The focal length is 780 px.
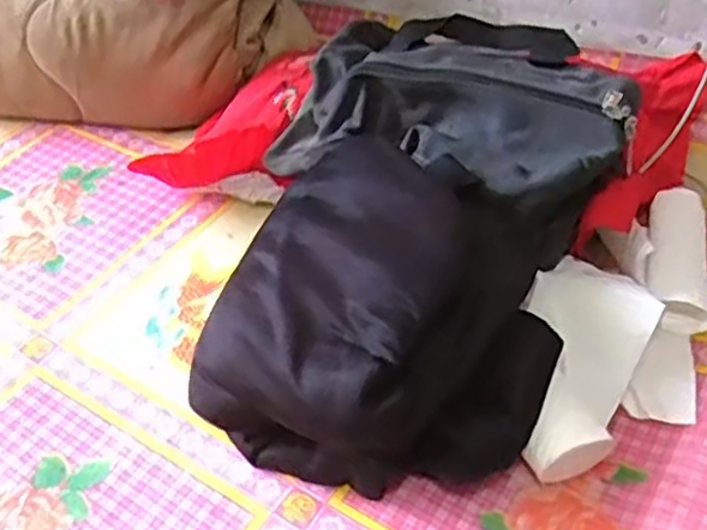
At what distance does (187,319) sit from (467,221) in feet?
1.13

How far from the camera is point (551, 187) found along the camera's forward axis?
0.70 m

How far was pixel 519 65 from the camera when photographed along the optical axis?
843 millimetres

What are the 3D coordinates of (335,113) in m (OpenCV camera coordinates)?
(-0.019, -0.161, 0.832)

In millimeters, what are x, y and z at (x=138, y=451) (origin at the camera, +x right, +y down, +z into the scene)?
(-199, 173, 729)

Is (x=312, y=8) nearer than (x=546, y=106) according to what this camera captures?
No

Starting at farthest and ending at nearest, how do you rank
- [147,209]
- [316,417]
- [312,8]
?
[312,8] → [147,209] → [316,417]

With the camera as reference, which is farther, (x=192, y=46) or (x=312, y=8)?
(x=312, y=8)

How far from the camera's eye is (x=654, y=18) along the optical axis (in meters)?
0.95

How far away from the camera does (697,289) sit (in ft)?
2.50

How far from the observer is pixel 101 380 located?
798 mm

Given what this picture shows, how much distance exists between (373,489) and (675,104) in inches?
23.07

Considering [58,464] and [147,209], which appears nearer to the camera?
[58,464]

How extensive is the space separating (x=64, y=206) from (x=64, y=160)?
0.360 feet

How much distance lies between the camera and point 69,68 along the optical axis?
1.05 meters

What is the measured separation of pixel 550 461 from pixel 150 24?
2.356 ft

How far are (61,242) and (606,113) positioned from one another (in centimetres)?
64.6

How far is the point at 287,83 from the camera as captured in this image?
3.266ft

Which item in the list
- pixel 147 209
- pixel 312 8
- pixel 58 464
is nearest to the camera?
pixel 58 464

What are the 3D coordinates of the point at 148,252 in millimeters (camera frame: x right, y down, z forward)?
(-242, -15, 926)

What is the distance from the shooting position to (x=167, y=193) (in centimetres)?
100.1

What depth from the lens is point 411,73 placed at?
0.79m

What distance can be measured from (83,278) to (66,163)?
0.25 metres
